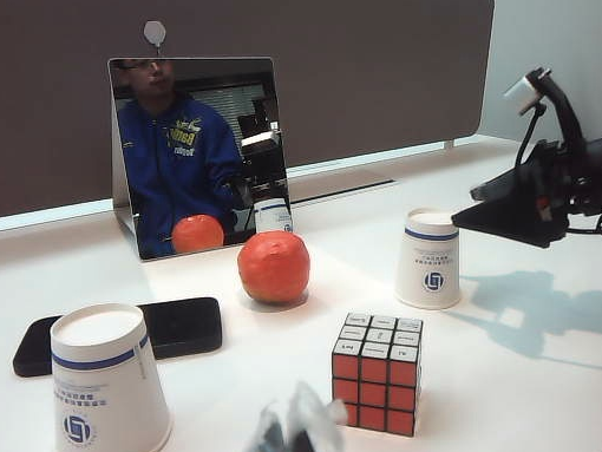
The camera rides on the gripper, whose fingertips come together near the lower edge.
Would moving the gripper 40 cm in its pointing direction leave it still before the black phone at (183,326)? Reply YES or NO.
NO
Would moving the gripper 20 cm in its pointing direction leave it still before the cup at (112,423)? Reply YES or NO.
NO
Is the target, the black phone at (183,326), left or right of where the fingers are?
Left
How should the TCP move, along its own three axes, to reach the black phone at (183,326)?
Left: 12.9 cm; down: 22.8 cm; forward: 30.5 cm
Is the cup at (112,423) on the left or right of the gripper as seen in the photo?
Left
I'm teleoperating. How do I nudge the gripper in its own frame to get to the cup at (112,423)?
Left: 12.8 cm; down: 18.4 cm; forward: 16.1 cm
